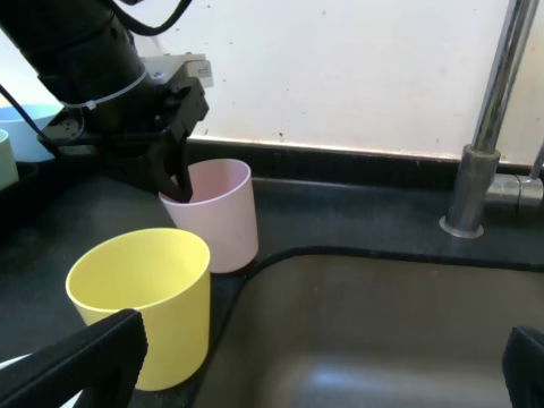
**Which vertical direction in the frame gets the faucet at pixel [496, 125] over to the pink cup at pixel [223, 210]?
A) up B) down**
B

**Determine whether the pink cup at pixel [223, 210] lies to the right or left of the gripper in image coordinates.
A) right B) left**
B

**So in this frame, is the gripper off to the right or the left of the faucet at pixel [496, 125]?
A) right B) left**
B

